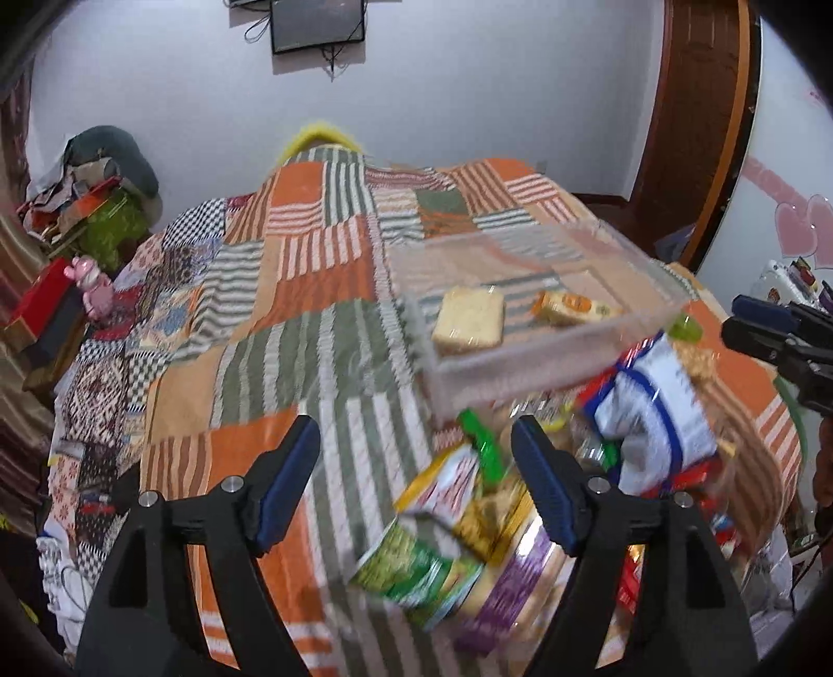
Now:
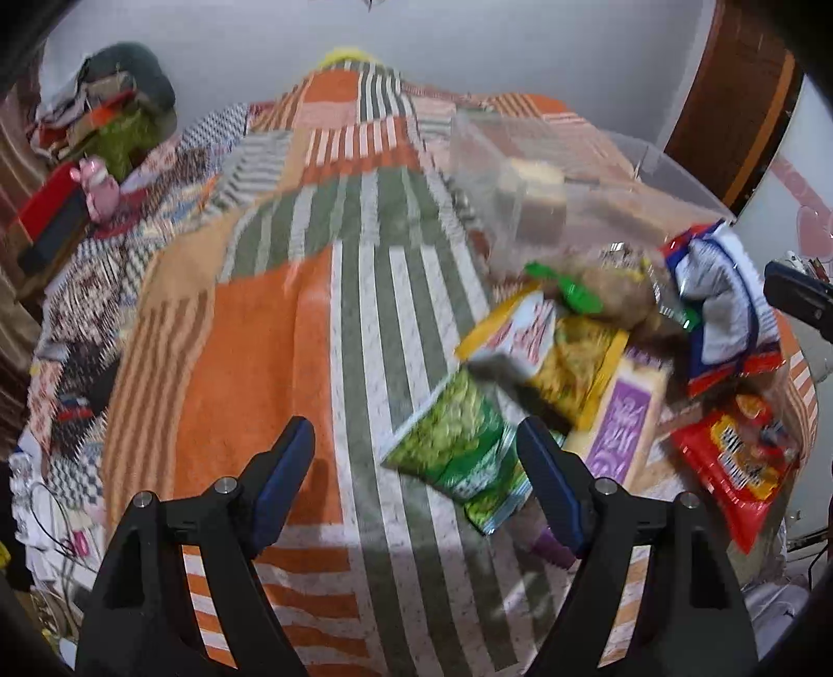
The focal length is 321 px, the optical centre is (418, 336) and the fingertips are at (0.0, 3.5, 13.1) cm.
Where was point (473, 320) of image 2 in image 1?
[416, 467]
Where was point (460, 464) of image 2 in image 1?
[401, 587]
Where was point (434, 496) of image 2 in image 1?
[388, 605]
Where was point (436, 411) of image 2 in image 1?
[380, 553]
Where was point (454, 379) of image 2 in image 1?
[394, 528]
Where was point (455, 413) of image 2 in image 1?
[393, 555]
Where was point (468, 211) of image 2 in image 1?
[416, 345]
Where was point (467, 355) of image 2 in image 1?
[403, 508]
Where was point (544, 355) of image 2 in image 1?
[465, 506]
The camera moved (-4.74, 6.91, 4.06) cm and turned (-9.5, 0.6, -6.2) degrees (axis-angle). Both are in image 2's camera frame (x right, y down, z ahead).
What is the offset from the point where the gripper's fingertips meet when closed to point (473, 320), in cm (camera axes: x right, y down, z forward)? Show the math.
In image 1: (416, 467)
Lens distortion: too large to triangulate
Depth ≈ 20.1 cm
Right of the camera = (x - centre x) · depth / focal length = (473 - 418) · 20.1 / 321 = 3.4 cm
Down from the camera = (y - centre y) · depth / focal length = (320 - 336) · 20.1 / 321 = -1.0 cm
From the fingertips = (right, down, depth) - fingertips = (3.4, -1.0, 20.1) - (0.0, 3.5, 13.1) = (3.4, -4.5, 7.0) cm
Would closing now pinch that exact spot? no
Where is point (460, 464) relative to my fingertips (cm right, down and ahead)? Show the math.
In image 1: (401, 587)
Lens distortion: too large to triangulate
Depth ≈ 13.7 cm
Right of the camera ≈ 1.9 cm
Down from the camera ≈ 5.8 cm
From the fingertips = (right, down, depth) - fingertips = (1.9, 5.8, 13.7) - (0.0, 3.5, 13.1) = (1.9, 2.3, 0.6) cm
Would closing now pinch that exact spot? no
